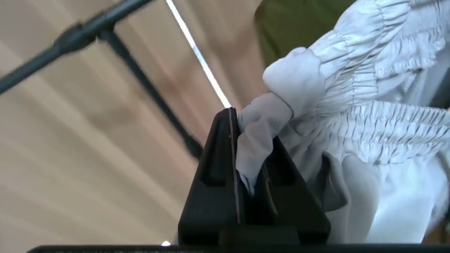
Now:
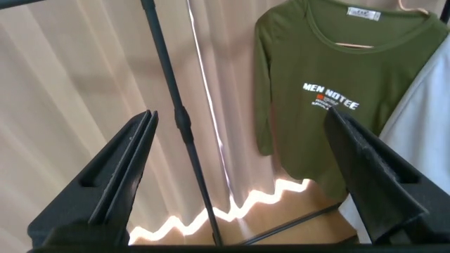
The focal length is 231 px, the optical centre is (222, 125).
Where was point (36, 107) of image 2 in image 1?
[72, 149]
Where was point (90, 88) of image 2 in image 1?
[110, 121]
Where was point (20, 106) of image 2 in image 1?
[60, 151]
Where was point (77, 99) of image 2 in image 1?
[103, 134]
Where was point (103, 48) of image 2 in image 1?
[109, 83]
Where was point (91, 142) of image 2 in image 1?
[127, 166]
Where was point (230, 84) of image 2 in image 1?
[245, 83]
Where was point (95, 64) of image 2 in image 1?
[108, 99]
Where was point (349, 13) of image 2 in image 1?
out of view
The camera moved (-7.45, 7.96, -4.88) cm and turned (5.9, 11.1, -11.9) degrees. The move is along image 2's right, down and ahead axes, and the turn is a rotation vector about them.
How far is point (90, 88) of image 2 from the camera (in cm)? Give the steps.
Match in image 1: (110, 121)
Lens distortion: small
Corrected for the turn = (110, 121) rotated by (-5.9, -11.1, 11.9) degrees = (50, 115)
Shift in x = 50 - 90 = -40 px
Pixels from centre = 50 - 222 = -172 px
Depth = (focal length * move right - pixels from centre * move ahead) / shift = (231 * (-7.45) - (-172) * (-4.88)) / (-40) = (-1720.95 - 839.36) / (-40) = -2560.31 / (-40) = 64.0 cm
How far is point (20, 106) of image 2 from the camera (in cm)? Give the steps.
Match in image 1: (60, 151)
Lens distortion: small
Corrected for the turn = (60, 151) rotated by (-5.9, -11.1, 11.9) degrees = (-26, 136)
Shift in x = -26 - 20 = -46 px
Pixels from centre = -26 - 222 = -248 px
Depth = (focal length * move right - pixels from centre * move ahead) / shift = (231 * (-7.45) - (-248) * (-4.88)) / (-46) = (-1720.95 - 1210.24) / (-46) = -2931.19 / (-46) = 63.7 cm
